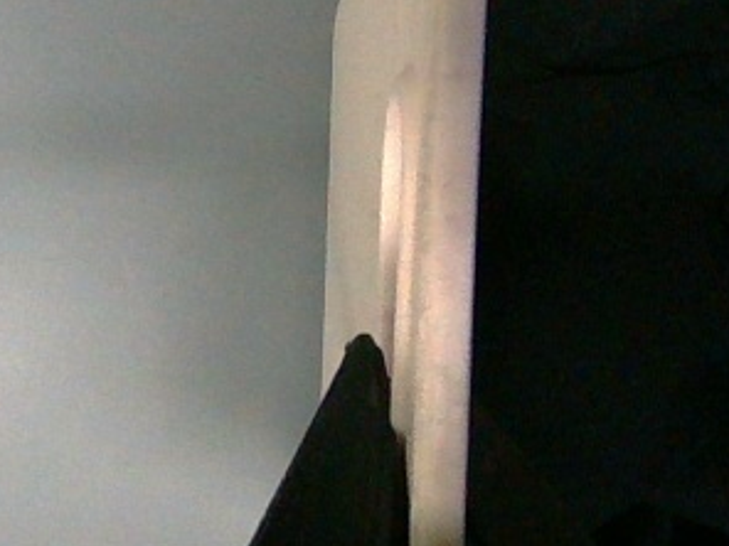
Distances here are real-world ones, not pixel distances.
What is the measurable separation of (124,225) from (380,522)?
0.199m

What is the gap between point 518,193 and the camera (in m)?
0.239

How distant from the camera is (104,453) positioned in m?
0.261

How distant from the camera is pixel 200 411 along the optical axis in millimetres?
264

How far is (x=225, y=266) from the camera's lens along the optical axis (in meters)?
0.263

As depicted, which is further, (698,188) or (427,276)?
(698,188)

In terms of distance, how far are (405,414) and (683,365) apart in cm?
17.6

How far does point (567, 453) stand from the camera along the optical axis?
236 mm

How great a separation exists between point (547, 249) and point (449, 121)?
17.3cm

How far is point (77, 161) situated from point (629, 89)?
143 mm

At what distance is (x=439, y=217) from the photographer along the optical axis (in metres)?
0.071

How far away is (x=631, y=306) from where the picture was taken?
0.784 ft

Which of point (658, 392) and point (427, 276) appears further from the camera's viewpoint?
point (658, 392)

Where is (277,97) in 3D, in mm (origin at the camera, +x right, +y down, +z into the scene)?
(-24, -48, 264)

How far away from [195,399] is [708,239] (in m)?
0.135

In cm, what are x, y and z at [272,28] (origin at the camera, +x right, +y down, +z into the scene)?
(-2.5, -6.7, 26.3)

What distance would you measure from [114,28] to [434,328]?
0.211m

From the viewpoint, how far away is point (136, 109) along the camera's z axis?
0.851 ft

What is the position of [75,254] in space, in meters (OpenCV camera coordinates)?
(-0.077, -0.005, 0.258)

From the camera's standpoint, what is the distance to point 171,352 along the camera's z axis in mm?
262
